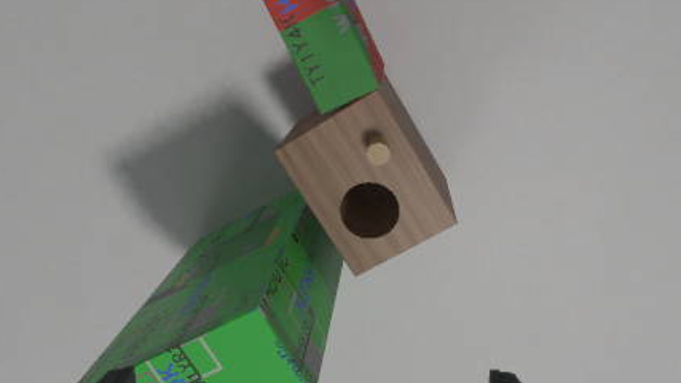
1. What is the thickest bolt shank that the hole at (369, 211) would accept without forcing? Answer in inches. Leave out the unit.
1.1
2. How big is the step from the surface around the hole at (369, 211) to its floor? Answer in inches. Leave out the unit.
2.0
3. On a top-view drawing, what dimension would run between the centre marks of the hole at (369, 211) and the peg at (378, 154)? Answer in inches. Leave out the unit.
1.2
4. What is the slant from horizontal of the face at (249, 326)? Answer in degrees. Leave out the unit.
0
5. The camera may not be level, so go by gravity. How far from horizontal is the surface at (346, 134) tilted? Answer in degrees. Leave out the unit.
0
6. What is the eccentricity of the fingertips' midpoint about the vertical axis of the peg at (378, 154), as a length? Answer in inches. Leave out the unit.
0.3
